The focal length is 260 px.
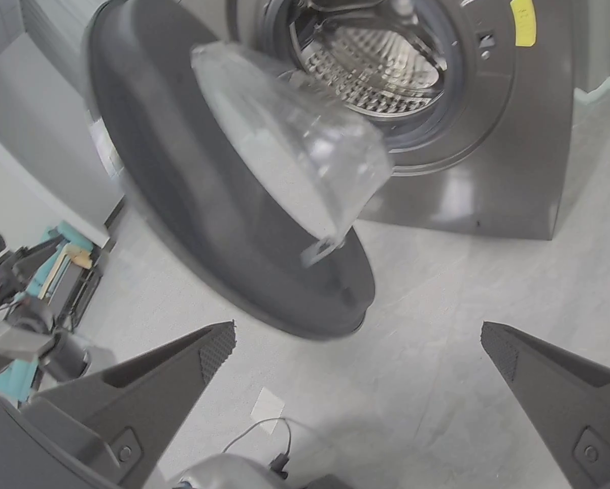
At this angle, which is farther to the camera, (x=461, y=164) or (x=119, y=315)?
(x=119, y=315)

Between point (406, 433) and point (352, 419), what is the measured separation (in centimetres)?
12.2

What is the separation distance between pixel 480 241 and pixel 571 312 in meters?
0.255

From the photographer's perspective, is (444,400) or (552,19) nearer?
(552,19)

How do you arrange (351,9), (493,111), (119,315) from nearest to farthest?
(493,111)
(351,9)
(119,315)

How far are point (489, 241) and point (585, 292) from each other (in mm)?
239

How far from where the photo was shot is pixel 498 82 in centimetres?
22.0

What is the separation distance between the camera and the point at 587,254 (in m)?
0.362

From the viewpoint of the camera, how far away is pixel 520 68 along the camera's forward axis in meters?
0.188

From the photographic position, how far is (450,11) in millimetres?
183

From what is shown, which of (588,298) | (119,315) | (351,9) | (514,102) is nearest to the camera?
(514,102)

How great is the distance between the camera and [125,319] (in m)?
1.497

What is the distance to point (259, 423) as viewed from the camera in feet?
2.175

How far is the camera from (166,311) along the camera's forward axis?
4.054 feet

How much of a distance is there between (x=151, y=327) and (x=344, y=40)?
145.1 cm

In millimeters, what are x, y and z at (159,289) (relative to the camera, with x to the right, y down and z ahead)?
(-786, 264, 1395)

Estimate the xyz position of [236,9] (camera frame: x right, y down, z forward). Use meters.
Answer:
(-0.125, -0.355, 0.313)

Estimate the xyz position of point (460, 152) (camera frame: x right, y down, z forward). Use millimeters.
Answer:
(241, -138, 350)

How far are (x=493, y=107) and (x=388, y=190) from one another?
307mm

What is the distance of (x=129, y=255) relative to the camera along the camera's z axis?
2.053m

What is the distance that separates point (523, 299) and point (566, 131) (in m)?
0.352

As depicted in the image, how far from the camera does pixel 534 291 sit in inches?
16.42

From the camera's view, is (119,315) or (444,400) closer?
(444,400)
